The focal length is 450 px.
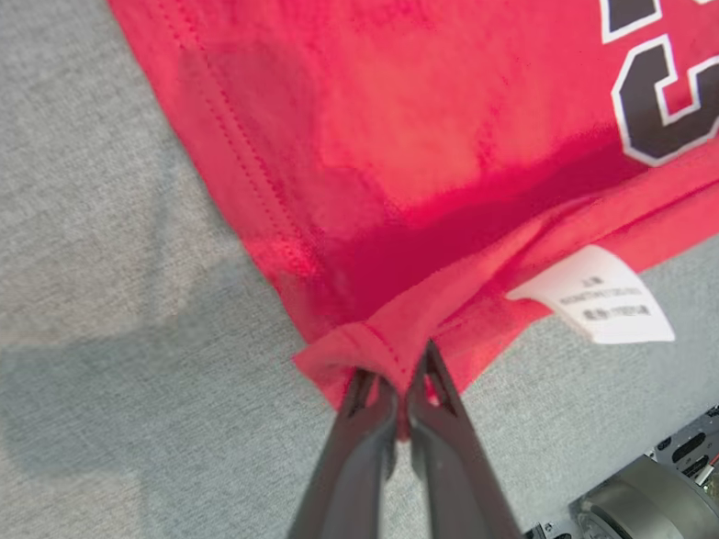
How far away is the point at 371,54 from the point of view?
0.15 m

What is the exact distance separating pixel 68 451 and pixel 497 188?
0.17 m

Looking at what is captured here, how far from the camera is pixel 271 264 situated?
15.5cm

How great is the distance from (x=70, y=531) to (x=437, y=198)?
17.5 centimetres

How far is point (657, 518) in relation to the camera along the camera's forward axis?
37.0 centimetres

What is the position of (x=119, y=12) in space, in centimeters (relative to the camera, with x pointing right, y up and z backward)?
(-6.5, 7.0, -13.5)

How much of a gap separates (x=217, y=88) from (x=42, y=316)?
0.284ft

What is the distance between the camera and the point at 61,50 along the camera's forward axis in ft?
0.45

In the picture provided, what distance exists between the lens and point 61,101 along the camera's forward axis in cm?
13.8

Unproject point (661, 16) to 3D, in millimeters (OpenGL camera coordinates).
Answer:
(116, 98, -166)

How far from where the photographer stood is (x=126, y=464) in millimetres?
160

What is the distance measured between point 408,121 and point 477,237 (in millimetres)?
48

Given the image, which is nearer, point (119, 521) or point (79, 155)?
point (79, 155)

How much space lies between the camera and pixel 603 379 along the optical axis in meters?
0.18

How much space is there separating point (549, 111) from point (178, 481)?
19.2 centimetres

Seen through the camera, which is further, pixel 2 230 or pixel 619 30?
pixel 619 30

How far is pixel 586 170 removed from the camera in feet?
0.56

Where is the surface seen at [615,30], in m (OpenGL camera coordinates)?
(0.095, 0.089, -0.163)

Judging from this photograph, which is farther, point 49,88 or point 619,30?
point 619,30

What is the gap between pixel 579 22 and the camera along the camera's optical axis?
0.16 m

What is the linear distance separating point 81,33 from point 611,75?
174 millimetres
